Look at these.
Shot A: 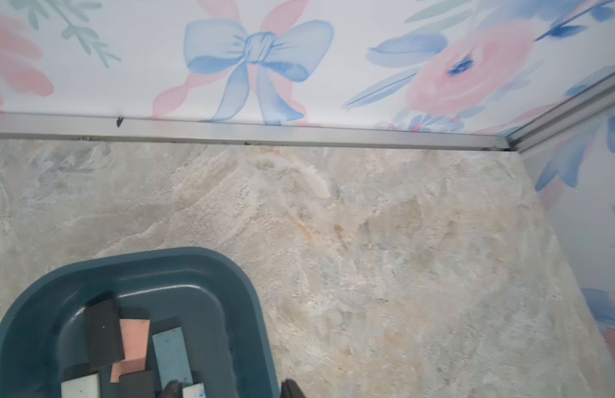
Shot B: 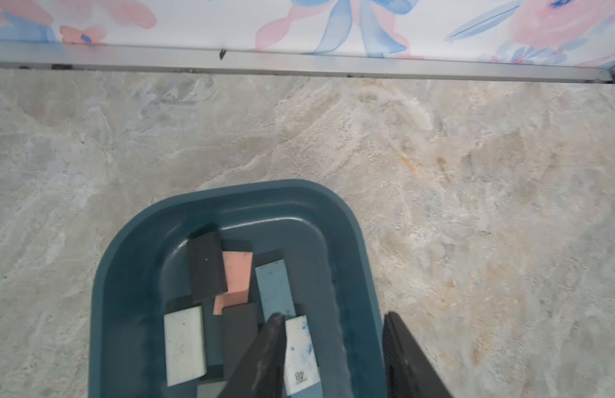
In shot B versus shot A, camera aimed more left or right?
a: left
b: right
a
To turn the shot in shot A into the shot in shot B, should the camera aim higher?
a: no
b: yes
a
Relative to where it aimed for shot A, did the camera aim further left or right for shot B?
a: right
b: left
b
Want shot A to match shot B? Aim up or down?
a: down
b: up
a
